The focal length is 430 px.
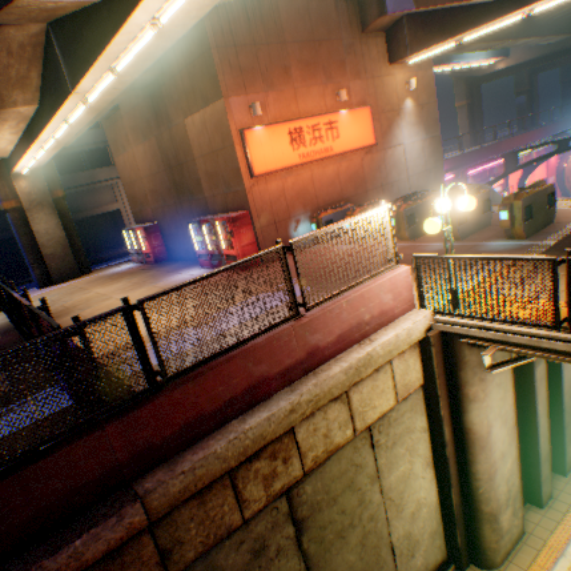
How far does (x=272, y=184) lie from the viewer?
16.0m

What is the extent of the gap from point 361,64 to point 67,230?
17701mm

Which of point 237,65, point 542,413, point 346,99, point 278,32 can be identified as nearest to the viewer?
point 542,413

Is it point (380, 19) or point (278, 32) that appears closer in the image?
point (278, 32)

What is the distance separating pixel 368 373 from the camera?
7.22 m

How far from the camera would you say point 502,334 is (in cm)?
722

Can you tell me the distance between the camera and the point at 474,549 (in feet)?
31.4

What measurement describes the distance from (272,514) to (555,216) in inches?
465

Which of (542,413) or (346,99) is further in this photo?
(346,99)

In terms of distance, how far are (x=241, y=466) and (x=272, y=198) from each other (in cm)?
1164

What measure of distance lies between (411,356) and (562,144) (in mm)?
23112

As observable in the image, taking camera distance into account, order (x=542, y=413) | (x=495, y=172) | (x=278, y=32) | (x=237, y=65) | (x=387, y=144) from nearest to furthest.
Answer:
(x=542, y=413), (x=237, y=65), (x=278, y=32), (x=387, y=144), (x=495, y=172)

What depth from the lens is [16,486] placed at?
431cm

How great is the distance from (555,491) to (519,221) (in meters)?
7.04

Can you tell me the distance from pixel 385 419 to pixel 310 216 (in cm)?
1074

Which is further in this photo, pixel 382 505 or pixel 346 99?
pixel 346 99

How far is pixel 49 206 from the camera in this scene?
75.4 feet

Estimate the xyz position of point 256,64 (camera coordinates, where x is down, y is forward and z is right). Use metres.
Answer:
(-7.67, 15.19, -1.07)

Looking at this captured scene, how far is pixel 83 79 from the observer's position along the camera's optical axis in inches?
384

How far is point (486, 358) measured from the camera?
7.56 m

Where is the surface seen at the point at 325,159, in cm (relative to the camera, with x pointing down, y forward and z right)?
(-497, 1727, 153)

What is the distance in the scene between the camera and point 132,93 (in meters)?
19.4

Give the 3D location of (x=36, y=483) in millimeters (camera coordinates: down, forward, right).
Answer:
(2185, 4433, -2743)
